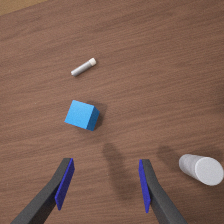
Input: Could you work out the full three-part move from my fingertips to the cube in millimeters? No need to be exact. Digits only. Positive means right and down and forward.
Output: -35, -25, 59
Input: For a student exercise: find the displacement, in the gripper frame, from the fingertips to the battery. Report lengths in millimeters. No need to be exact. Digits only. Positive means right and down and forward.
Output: -45, -77, 131
